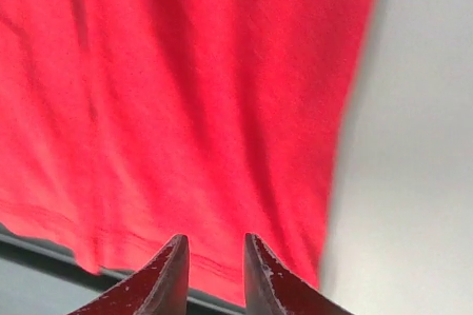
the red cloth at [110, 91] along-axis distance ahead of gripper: 2.7 inches
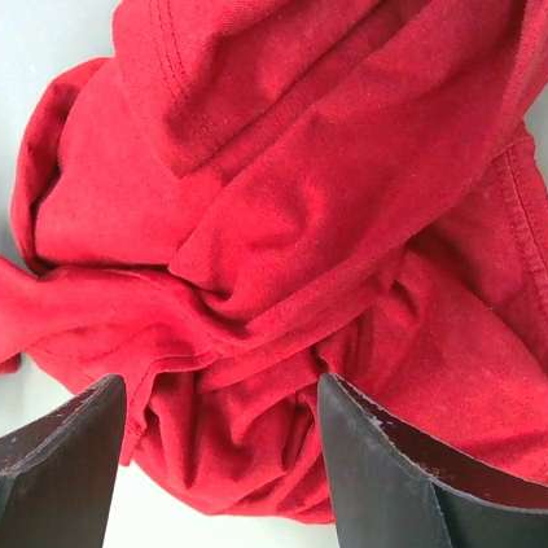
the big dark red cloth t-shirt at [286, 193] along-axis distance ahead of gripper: 3.1 inches
